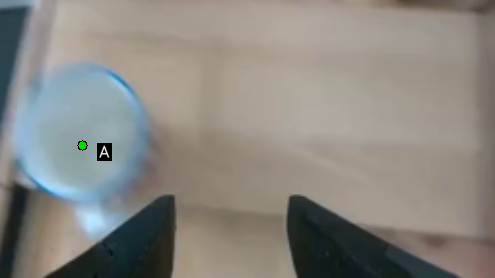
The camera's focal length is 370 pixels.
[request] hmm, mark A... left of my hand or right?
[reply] Left
